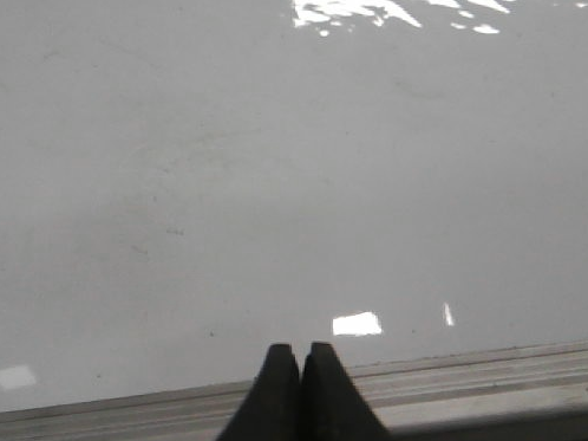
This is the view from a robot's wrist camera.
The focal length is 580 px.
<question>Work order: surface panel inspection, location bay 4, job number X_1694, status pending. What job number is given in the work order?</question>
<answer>X_1694</answer>
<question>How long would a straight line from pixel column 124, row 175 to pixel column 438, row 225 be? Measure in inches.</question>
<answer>4.0</answer>
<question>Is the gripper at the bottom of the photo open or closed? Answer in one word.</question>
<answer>Closed</answer>
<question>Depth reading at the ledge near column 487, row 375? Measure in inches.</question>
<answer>7.0</answer>
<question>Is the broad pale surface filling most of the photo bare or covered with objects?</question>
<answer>The pale surface is bare.</answer>
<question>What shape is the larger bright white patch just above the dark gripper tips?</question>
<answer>Roughly rectangular, four-sided</answer>
